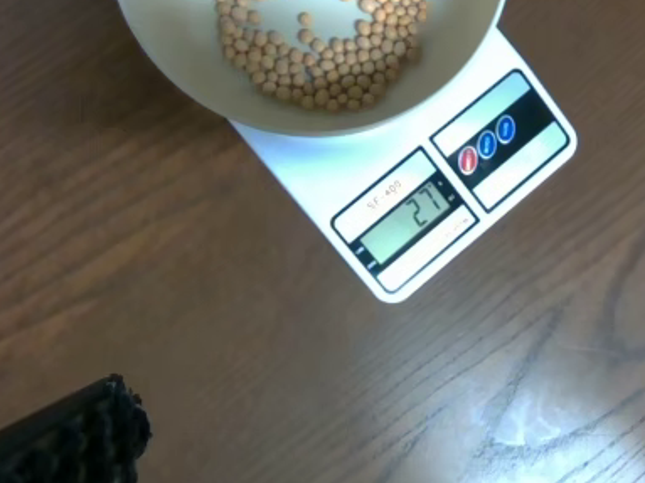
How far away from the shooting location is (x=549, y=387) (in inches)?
12.47

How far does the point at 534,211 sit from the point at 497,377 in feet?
0.338

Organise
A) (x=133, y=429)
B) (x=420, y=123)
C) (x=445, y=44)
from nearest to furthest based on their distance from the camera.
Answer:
1. (x=133, y=429)
2. (x=445, y=44)
3. (x=420, y=123)

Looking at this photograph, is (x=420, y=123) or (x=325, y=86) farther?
(x=420, y=123)

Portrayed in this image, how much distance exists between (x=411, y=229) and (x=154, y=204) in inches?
5.87

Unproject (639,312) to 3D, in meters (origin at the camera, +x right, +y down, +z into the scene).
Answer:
(0.195, 0.044, 0.314)

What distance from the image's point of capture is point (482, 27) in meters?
0.227

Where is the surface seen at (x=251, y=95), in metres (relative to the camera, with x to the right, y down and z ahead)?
(-0.034, -0.073, 0.276)

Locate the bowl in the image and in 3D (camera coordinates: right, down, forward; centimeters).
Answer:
[307,14], at (-0.7, -11.8, 28.4)

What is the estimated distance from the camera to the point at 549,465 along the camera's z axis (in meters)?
0.316

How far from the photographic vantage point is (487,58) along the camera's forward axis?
11.82 inches

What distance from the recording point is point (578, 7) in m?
0.318

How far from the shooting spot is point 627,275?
31.4 cm

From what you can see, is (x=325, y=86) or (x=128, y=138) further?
(x=128, y=138)

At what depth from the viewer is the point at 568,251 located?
31.7cm

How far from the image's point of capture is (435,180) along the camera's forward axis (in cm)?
30.5

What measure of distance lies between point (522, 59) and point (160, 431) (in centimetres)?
30.7

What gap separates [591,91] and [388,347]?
202 millimetres
